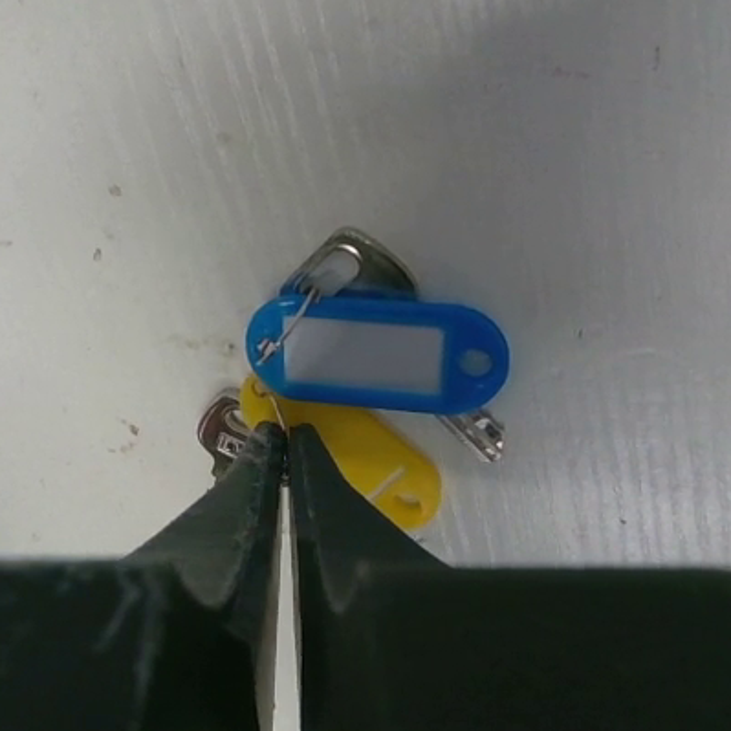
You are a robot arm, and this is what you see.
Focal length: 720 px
**Give me the longest visible dimension of the glossy blue tag near (407,356). [inches]**
1.9

**Find the depth of the yellow-headed key near (383,466). [inches]**
5.7

**Find the distance between the glossy blue tag near (407,356) and the camera. [inches]**
5.1

